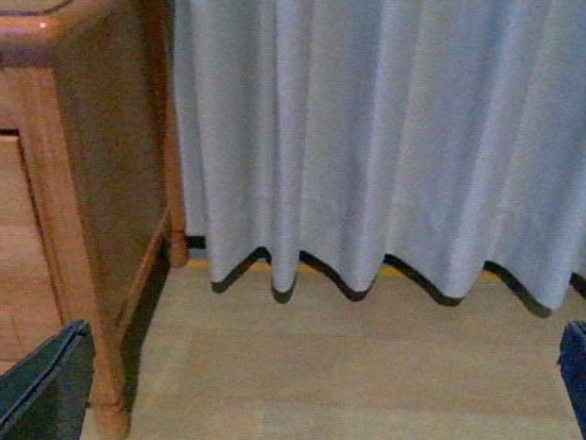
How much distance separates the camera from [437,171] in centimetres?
86.0

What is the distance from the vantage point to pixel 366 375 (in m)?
0.81

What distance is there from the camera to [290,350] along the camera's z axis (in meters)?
0.84

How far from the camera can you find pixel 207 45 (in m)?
0.72

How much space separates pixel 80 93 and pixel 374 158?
0.42m

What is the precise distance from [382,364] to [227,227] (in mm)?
305

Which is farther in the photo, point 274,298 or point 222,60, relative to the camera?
point 274,298

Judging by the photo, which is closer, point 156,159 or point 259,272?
point 156,159

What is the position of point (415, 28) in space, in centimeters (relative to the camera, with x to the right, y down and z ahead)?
(14.9, -23.2, 69.8)

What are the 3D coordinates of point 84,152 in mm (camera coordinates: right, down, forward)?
(-182, -59, 498)

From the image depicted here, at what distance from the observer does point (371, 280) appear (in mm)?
919

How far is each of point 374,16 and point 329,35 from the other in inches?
2.53

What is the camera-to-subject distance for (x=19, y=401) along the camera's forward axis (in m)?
0.08

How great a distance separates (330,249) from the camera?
3.060 feet

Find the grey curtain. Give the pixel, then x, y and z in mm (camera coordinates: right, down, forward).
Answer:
(465, 77), at (228, -189, 765)

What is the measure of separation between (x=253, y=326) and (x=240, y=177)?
0.753 feet

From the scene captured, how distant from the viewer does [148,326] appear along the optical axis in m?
0.88

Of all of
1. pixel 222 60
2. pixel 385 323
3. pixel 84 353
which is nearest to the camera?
pixel 84 353
